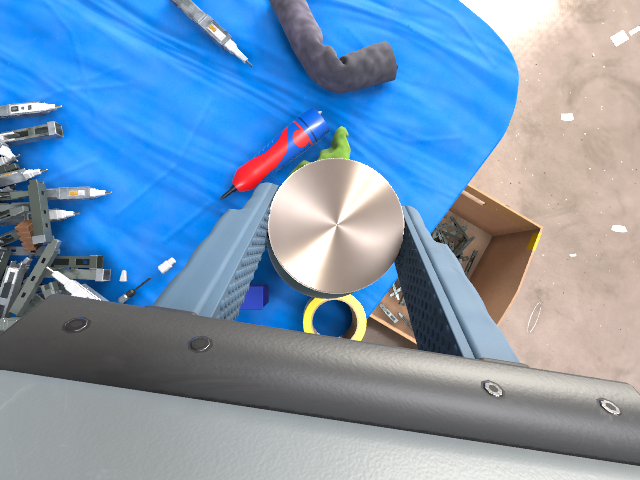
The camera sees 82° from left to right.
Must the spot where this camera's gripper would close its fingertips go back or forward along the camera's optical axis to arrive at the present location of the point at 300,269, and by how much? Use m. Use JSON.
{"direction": "back", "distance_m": 0.032}

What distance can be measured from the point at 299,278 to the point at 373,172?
0.209 ft

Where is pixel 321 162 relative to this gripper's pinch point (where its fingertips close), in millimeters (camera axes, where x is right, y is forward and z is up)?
(-8, -27, 24)

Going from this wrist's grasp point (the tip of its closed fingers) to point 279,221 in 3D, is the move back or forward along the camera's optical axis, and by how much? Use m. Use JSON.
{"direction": "back", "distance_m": 0.030}

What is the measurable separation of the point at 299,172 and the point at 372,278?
6.3 cm

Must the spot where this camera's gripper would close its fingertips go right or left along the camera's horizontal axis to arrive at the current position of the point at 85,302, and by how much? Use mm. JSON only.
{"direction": "left", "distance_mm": 58}

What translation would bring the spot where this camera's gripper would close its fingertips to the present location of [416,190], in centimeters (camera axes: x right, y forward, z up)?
(12.1, 28.3, 5.2)

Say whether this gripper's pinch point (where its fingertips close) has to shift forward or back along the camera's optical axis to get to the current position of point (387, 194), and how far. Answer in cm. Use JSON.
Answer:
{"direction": "back", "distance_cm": 2.7}

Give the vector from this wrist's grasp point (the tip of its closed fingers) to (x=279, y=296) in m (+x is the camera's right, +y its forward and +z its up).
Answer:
(-0.061, 0.265, -0.088)

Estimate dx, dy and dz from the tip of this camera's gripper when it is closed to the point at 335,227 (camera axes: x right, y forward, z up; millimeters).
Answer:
(-1, -30, -8)

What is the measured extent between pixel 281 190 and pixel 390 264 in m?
0.06

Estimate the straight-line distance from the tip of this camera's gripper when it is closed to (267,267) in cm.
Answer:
28.3

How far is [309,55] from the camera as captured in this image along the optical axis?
17.97 inches

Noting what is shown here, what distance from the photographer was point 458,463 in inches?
2.22

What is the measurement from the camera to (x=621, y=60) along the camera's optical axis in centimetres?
131.8

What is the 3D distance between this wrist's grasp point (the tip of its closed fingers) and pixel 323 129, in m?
0.28

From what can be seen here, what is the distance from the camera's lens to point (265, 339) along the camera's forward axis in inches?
2.96

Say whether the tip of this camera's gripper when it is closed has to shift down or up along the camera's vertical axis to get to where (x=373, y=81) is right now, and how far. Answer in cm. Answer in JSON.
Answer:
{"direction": "up", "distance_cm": 19.0}

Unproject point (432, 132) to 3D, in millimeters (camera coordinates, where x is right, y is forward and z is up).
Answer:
(153, 498, 147)

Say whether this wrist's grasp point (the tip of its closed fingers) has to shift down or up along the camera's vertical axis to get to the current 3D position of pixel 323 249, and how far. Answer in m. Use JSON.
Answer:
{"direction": "down", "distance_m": 0.019}
